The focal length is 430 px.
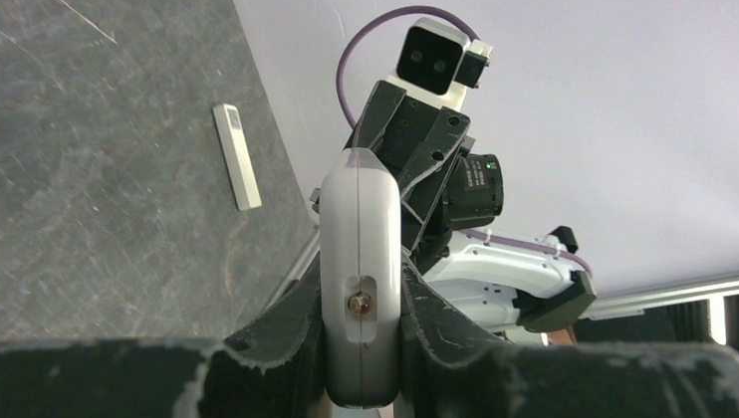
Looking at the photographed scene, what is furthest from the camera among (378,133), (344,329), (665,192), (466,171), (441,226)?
(665,192)

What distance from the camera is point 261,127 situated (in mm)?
740

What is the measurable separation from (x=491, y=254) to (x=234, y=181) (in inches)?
14.13

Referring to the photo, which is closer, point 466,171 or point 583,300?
point 466,171

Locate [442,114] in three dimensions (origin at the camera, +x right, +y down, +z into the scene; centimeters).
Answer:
(4.8, -6.2, 28.3)

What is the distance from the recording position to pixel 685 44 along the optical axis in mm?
693

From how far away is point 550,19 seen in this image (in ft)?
2.33

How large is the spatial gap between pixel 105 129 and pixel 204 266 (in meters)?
0.18

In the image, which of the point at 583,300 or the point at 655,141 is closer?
the point at 583,300

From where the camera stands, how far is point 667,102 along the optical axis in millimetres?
726

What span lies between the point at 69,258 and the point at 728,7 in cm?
94.1

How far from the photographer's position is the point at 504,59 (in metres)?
0.74

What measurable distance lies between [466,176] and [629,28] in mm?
557

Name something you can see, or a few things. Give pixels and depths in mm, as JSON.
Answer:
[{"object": "remote", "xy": [363, 250], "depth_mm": 87}]

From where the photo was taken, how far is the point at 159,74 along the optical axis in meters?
0.50

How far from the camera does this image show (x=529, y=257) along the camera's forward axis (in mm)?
471

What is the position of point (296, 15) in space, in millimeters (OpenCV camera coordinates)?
(-132, -349, 766)

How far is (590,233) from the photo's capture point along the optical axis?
82.2 cm
